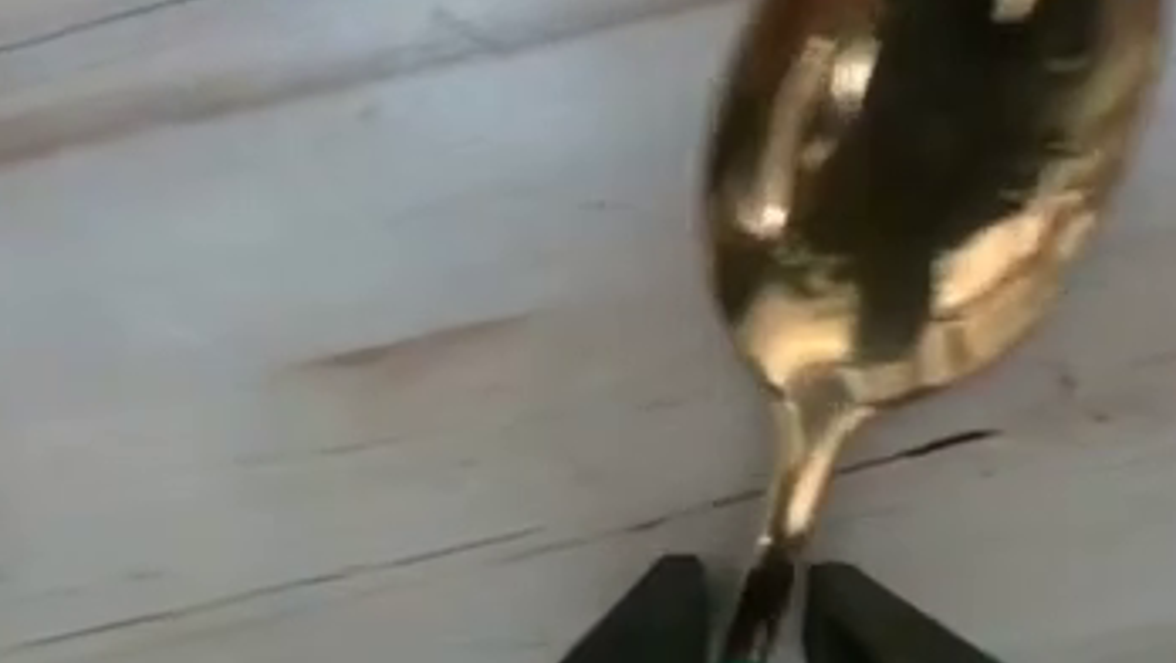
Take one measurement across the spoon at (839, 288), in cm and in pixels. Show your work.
Real span ≈ 2.7 cm
Edges: (705, 221), (989, 363)
Span in the image = sqrt((989 - 705)^2 + (363 - 221)^2) = 318 px
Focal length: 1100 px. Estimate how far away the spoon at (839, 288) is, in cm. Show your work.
Distance = focal length * real span / span in the image = 1100 * 2.7 / 318 = 9.3 cm
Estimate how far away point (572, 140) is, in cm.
10.0
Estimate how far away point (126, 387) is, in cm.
10.5
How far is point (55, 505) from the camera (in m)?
0.108
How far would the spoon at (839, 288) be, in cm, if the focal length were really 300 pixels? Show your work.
Distance = focal length * real span / span in the image = 300 * 2.7 / 318 = 2.5 cm
